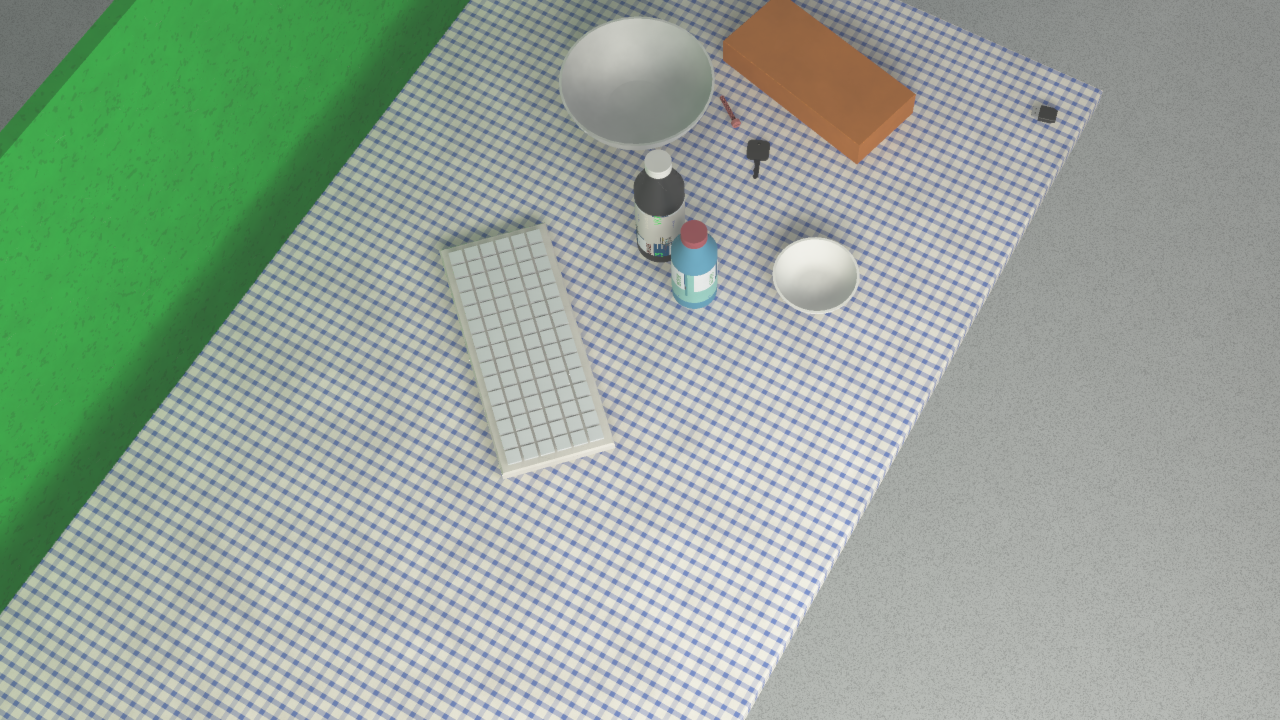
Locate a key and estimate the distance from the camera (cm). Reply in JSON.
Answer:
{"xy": [757, 153], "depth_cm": 227.3}

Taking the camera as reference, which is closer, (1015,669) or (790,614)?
(790,614)

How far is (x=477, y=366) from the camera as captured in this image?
7.034 ft

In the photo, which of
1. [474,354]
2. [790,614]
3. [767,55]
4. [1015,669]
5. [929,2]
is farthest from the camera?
[929,2]

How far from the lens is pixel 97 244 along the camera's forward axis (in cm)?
204.7

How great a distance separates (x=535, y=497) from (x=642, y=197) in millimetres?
356

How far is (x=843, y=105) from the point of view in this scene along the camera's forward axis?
2254mm

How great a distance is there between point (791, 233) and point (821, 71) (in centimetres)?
21.0

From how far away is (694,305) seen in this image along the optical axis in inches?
85.71

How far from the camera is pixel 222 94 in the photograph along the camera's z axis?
213.6cm

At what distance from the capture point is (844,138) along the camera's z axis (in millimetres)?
2242

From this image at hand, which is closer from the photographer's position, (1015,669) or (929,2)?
(1015,669)

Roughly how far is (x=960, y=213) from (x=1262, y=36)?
1.15m

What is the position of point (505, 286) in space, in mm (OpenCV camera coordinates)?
(-157, -86, 2186)

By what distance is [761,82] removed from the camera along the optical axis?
2302mm

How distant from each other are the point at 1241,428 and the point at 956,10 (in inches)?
33.67

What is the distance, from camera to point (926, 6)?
10.350 feet

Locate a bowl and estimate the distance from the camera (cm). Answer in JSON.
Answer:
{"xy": [636, 82], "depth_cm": 232.3}

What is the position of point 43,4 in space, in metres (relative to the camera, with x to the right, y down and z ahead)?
(-1.020, -0.608, 3.211)
